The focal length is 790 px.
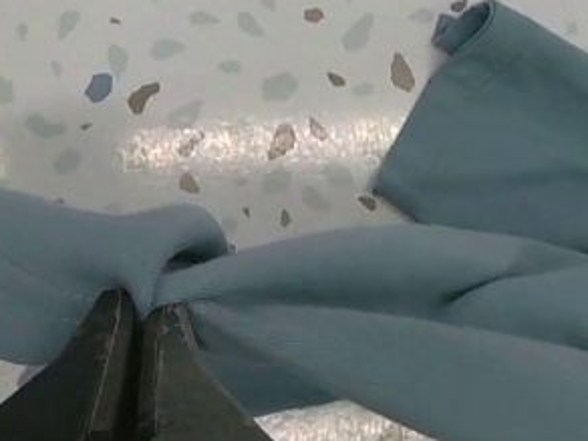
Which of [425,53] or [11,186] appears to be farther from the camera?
[425,53]

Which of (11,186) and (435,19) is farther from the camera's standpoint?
(435,19)

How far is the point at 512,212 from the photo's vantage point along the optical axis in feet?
1.390

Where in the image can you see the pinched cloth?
[154, 274]

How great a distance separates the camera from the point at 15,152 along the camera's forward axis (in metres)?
0.366

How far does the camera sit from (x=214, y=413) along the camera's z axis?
0.291 ft

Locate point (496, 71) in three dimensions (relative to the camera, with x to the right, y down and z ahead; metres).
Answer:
(0.104, -0.078, 0.422)

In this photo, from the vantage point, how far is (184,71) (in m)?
0.388

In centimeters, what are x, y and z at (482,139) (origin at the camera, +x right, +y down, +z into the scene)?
(9.6, -4.2, 42.2)

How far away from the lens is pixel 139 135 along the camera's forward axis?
382mm

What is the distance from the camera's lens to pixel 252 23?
398 millimetres

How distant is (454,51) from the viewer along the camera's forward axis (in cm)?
42.3

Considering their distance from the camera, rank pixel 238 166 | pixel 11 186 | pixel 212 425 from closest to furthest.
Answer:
pixel 212 425
pixel 11 186
pixel 238 166

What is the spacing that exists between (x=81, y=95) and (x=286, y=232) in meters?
0.123

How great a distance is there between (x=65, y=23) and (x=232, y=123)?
97 millimetres

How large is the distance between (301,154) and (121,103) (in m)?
0.094

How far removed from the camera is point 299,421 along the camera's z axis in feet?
1.298

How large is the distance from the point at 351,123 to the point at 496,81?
8.0 cm
